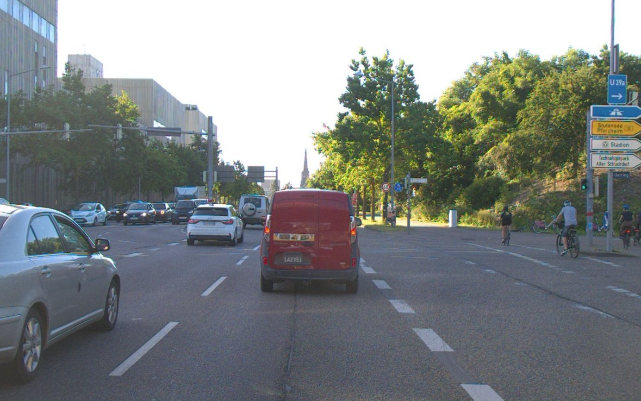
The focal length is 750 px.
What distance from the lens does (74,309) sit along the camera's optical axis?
7515 millimetres

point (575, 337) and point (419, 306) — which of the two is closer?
point (575, 337)

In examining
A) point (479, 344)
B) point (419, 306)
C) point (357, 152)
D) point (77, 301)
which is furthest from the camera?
point (357, 152)

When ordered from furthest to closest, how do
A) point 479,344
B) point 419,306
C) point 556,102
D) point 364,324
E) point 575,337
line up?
point 556,102
point 419,306
point 364,324
point 575,337
point 479,344

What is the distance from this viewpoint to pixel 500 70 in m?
69.7

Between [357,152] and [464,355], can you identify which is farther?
[357,152]

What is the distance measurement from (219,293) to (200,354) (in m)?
4.77

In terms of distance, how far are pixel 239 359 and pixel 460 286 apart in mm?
7606

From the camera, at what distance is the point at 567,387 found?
254 inches

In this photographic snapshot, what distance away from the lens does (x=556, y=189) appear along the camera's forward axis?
52044mm

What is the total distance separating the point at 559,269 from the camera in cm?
1795

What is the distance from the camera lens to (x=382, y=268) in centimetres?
1761

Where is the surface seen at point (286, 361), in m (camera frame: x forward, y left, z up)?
(7.23, 0.33, -1.49)

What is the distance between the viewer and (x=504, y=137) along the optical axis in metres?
62.0

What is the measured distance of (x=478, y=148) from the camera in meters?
72.7

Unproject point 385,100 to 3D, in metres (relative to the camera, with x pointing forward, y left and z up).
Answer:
(52.29, -4.53, 6.66)

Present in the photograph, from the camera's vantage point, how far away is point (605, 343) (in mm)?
8581

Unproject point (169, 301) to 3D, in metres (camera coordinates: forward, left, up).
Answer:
(11.40, 2.31, -1.48)

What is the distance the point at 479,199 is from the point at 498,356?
53.4 m

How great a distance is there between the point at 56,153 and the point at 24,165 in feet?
8.55

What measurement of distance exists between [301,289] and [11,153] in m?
51.1

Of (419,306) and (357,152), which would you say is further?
(357,152)

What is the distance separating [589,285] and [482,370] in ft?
29.0
